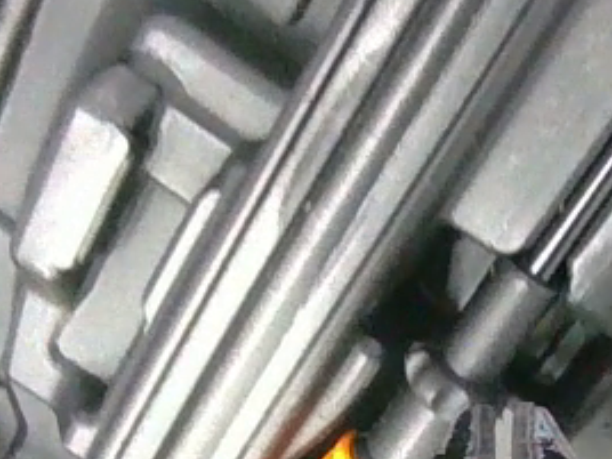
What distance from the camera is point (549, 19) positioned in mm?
129

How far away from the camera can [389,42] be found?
0.454 feet

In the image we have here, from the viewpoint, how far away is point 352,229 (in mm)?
149

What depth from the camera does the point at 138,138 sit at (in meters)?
0.17

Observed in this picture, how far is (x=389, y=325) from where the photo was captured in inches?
6.26

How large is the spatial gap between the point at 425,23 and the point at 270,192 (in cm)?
3.5

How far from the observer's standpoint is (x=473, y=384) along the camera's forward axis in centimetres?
15.0

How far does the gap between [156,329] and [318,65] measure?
0.06m

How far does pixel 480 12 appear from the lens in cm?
13.2

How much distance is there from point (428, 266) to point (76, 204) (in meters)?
0.06

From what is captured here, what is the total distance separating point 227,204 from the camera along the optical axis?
0.514 feet

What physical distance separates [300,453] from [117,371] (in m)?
0.04

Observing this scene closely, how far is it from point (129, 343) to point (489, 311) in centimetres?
7.0

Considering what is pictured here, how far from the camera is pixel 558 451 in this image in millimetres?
118

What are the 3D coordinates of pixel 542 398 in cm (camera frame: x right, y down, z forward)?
(3.7, 2.6, 14.8)

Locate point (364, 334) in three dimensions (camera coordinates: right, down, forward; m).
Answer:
(0.009, 0.016, 0.153)

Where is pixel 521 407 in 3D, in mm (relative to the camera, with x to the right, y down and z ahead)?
(31, 26, 140)

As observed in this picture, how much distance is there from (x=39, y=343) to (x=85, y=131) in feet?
0.16
